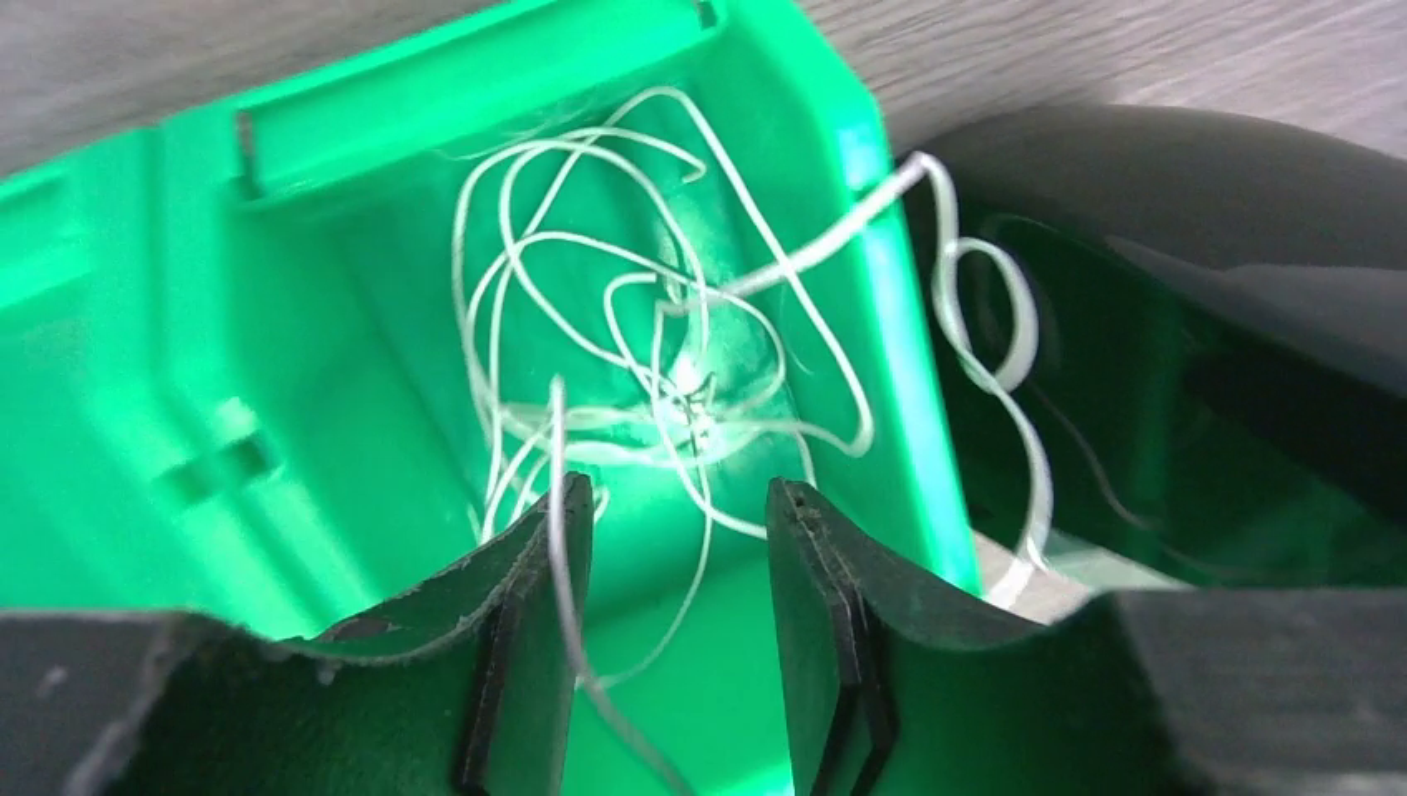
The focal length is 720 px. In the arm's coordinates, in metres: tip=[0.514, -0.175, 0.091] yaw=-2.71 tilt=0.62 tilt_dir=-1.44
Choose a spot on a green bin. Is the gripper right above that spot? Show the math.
Green bin: at (246, 456)
Where the gripper would land: (647, 406)
Gap right in the image ≈ -0.075 m
Gap up in the image ≈ 0.018 m, ignoring height (the point only appears below the landing spot because of the viewpoint)
Image right, in the arm's axes = (cos(yaw), sin(yaw)) = (cos(-2.71), sin(-2.71)) = (-0.908, -0.418)
Image up, in the arm's axes = (-sin(yaw), cos(yaw)) = (0.418, -0.908)
Move = gap right × image right + gap up × image up = -0.075 × (-0.908, -0.418) + 0.018 × (0.418, -0.908) = (0.076, 0.015) m
Goal = tip + move = (0.514, -0.175) + (0.076, 0.015) = (0.590, -0.160) m
Distance to move = √(0.076² + 0.015²) = 0.077 m
Lined up (within 0.02 m)? 0.077 ≥ 0.02, so no
